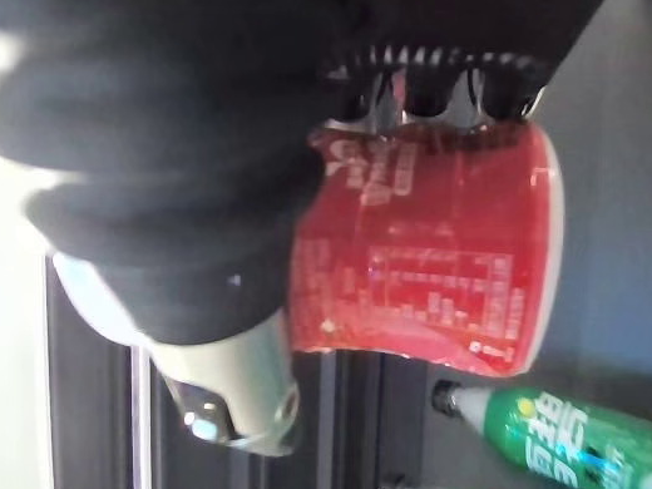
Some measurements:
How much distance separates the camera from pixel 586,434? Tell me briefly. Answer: Its depth is about 23.8 centimeters.
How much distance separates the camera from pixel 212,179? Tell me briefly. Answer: Its depth is about 4.8 centimeters.
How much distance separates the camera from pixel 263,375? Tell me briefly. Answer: Its depth is about 7.3 centimeters.
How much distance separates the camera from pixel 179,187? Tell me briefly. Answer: Its depth is about 4.7 centimeters.
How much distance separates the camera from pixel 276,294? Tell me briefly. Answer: Its depth is about 6.6 centimeters.
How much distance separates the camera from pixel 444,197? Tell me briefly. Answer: Its depth is about 8.3 centimeters.
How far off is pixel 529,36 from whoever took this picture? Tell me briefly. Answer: 6.9 centimeters from the camera.
